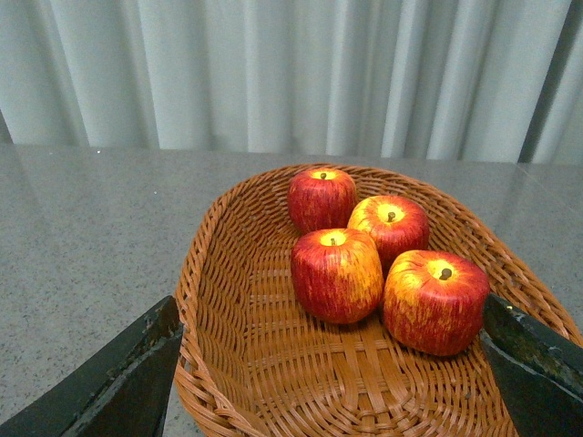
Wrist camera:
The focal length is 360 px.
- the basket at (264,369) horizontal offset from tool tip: Left 27 mm.
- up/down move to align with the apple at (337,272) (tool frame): Down 83 mm.
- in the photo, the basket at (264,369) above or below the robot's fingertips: Below.
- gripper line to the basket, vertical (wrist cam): Down 136 mm.
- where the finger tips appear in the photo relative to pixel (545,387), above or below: Above.
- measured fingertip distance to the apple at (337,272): 148 mm.
